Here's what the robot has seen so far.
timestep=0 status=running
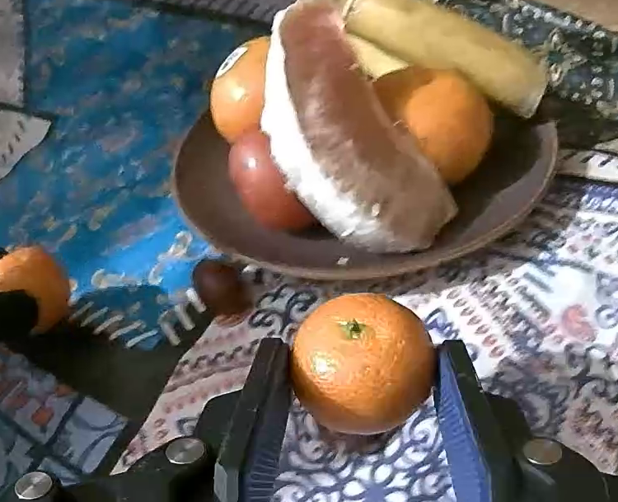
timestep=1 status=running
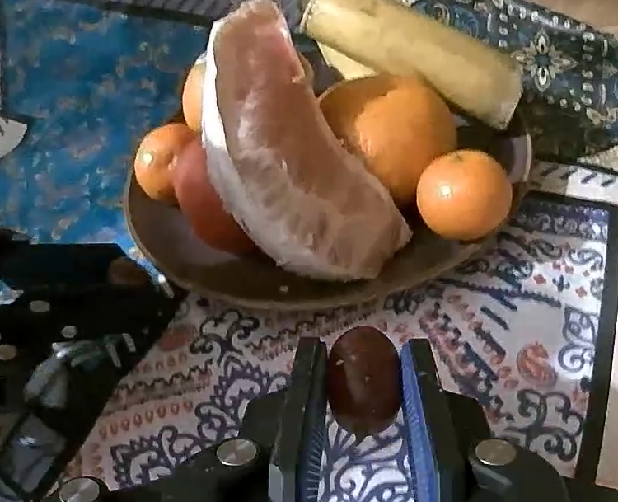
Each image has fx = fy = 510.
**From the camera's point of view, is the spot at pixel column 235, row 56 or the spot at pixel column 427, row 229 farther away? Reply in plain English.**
Probably the spot at pixel column 427, row 229.

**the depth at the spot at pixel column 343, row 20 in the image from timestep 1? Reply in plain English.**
Its depth is about 21.0 cm.

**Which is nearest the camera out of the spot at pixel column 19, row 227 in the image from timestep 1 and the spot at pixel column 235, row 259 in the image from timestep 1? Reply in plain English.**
The spot at pixel column 235, row 259 in the image from timestep 1, by the look of it.

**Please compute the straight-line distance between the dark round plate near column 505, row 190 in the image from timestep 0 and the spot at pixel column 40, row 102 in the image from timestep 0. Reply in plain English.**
About 34.5 cm apart.

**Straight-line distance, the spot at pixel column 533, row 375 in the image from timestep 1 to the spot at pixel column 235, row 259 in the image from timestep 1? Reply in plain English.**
I'd say 12.3 cm.

